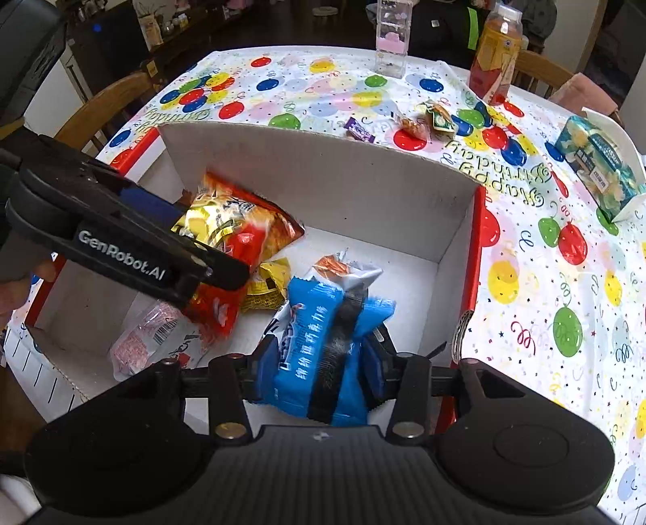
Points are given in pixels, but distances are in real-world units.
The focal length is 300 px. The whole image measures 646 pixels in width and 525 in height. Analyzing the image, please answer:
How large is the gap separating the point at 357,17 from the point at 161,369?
11.507 ft

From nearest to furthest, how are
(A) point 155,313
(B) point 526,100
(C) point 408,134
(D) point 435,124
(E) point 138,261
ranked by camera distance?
(E) point 138,261 < (A) point 155,313 < (D) point 435,124 < (C) point 408,134 < (B) point 526,100

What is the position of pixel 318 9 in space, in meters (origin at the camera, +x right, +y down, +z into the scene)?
(-0.014, -2.723, 2.300)

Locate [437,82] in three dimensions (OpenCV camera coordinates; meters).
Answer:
(0.207, -0.329, 0.428)

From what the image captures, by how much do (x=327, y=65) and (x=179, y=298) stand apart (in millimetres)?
525

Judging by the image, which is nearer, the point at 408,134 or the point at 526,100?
the point at 408,134

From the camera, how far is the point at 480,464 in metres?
0.042

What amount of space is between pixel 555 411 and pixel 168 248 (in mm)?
129

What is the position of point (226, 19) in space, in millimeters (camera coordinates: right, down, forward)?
(-1019, -2745, 2346)

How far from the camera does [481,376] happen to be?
3.10 inches

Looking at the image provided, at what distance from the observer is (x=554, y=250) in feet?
0.871

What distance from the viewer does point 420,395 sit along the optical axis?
70 millimetres

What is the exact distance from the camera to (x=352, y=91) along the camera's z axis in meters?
0.410

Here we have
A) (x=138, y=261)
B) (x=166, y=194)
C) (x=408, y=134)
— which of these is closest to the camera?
(x=138, y=261)

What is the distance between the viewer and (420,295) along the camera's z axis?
255 mm

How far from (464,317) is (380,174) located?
0.118 m

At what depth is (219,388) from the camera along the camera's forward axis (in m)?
0.073

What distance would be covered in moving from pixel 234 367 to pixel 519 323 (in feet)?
0.852

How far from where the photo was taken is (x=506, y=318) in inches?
9.40

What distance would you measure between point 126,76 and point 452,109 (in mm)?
2344

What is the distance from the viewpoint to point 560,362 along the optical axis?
212mm

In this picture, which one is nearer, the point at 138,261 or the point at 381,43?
the point at 138,261

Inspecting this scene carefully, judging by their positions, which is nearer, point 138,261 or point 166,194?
point 138,261
